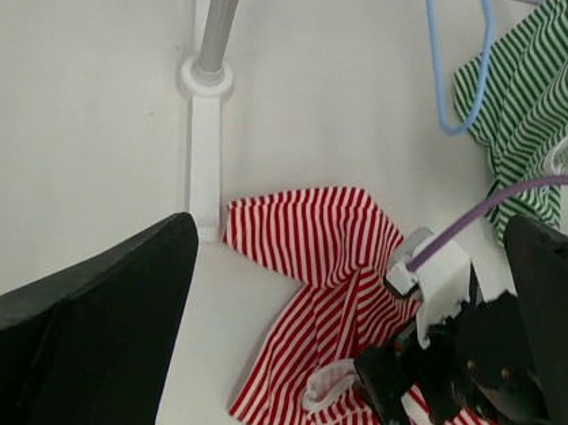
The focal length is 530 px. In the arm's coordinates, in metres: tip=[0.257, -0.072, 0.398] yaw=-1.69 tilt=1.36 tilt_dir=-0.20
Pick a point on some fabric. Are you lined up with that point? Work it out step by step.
Fabric: pixel (328, 239)
Going straight down, the gripper lands at: (217, 370)
Gap right in the picture ≈ 0.090 m
Gap up in the picture ≈ 0.125 m
Picture right, in the arm's axes = (cos(yaw), sin(yaw)) = (cos(-1.69), sin(-1.69)) = (-0.119, -0.993)
Picture up, in the arm's axes = (-sin(yaw), cos(yaw)) = (0.993, -0.119)
Move = gap right × picture right + gap up × picture up = 0.090 × (-0.119, -0.993) + 0.125 × (0.993, -0.119) = (0.113, -0.104) m
New position = tip + move = (0.257, -0.072) + (0.113, -0.104) = (0.370, -0.176) m
Length of the move = √(0.113² + (-0.104)²) = 0.154 m
Lined up (within 0.02 m)? 0.154 ≥ 0.02, so no
